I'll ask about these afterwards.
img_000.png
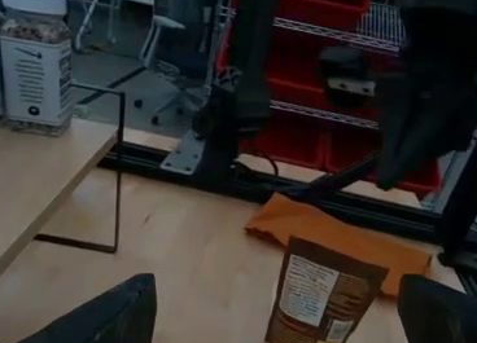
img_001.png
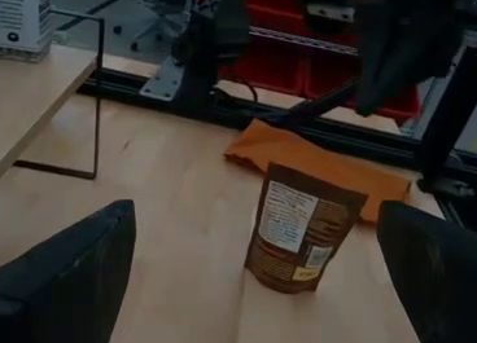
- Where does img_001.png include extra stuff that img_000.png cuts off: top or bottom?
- bottom
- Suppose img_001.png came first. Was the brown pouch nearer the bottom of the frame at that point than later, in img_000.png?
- no
